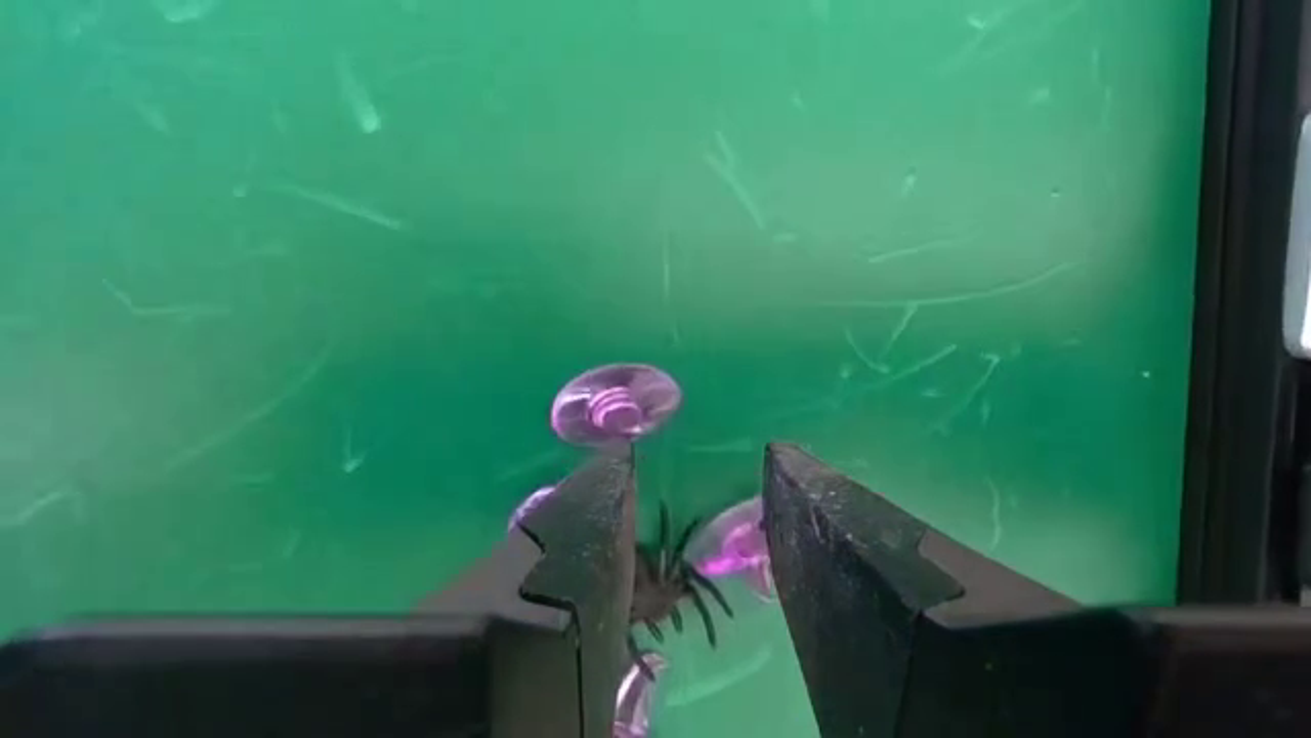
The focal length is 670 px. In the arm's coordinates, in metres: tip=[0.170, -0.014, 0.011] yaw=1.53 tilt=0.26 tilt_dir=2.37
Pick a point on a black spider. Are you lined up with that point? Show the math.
Black spider: pixel (670, 579)
Where the gripper would land: (684, 442)
Gap right in the image ≈ -0.003 m
Gap up in the image ≈ -0.027 m
Image right, in the arm's axes = (cos(yaw), sin(yaw)) = (cos(1.53), sin(1.53)) = (0.041, 0.999)
Image up, in the arm's axes = (-sin(yaw), cos(yaw)) = (-0.999, 0.041)
Move = gap right · image right + gap up · image up = -0.003 · (0.041, 0.999) + (-0.027) · (-0.999, 0.041) = (0.027, -0.004) m
New position = tip + move = (0.170, -0.014) + (0.027, -0.004) = (0.197, -0.018) m
Length of the move = √(0.027² + (-0.004)²) = 0.027 m
Lined up (within 0.02 m)? 0.027 ≥ 0.02, so no
